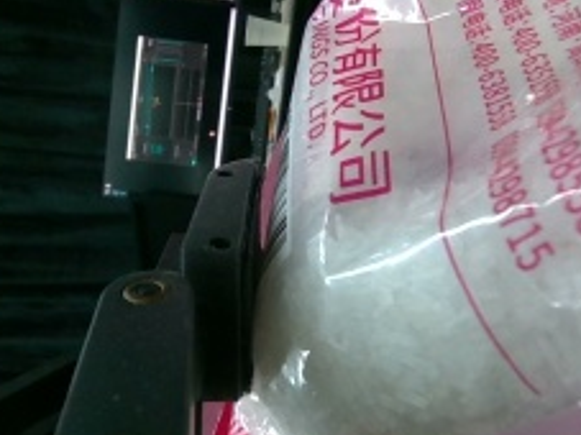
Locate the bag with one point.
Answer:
(551, 195)

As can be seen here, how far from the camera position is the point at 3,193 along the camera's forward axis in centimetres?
190.0

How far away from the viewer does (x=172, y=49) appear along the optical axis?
62.05 inches

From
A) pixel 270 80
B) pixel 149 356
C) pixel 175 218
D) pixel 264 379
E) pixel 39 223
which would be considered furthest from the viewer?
pixel 39 223

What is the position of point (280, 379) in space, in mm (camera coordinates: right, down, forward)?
(-1, 24, 84)

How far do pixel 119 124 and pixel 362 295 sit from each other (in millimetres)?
1629

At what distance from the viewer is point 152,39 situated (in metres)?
1.571

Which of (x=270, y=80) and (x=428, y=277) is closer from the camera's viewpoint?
(x=428, y=277)

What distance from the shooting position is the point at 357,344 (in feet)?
0.244

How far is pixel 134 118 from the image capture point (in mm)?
1597

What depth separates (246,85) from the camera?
5.223 ft

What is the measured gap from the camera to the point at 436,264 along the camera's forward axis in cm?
7.2

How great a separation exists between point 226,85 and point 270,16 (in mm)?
233

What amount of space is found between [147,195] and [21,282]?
0.675 m

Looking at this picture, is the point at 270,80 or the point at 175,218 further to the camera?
the point at 175,218

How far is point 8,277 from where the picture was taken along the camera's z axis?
1.949m

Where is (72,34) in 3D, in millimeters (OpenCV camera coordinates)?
(-715, -604, 1816)

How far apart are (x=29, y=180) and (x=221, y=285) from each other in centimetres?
201.9
